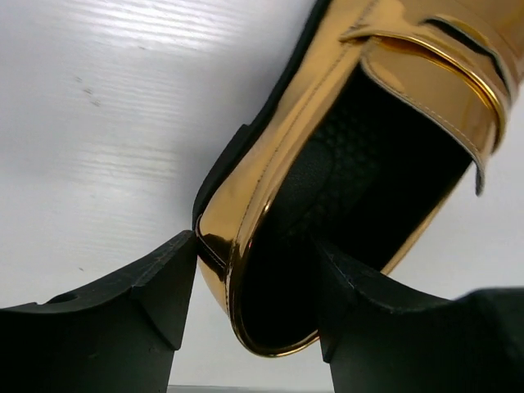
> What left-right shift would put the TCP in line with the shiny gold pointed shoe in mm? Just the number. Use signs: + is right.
61
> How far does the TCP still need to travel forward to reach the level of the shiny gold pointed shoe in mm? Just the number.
19
